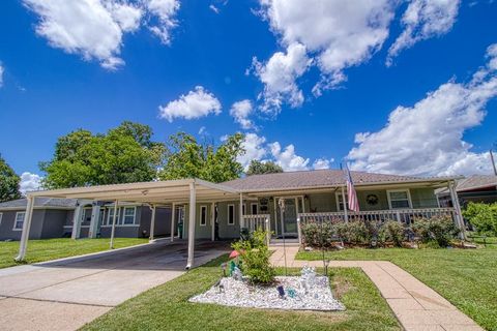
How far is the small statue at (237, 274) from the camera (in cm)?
547.7
